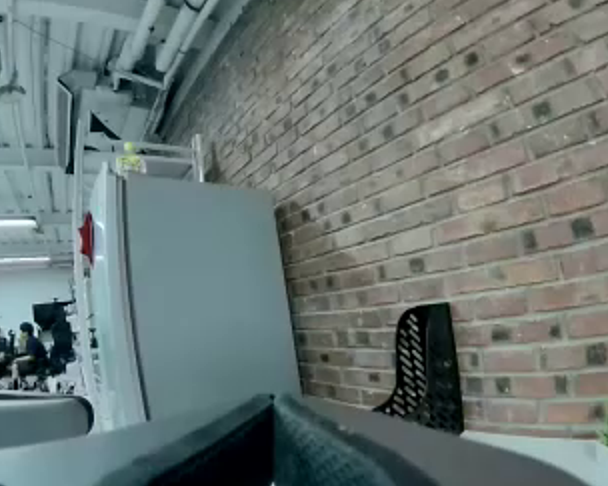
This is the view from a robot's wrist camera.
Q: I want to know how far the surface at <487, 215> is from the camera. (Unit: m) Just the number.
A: 0.595
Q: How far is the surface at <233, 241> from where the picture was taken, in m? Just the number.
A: 0.884
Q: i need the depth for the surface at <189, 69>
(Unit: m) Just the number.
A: 1.785
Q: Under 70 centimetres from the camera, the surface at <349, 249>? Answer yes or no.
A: No.
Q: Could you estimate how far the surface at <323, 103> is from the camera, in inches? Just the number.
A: 36.5
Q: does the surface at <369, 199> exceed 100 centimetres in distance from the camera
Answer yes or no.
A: No.
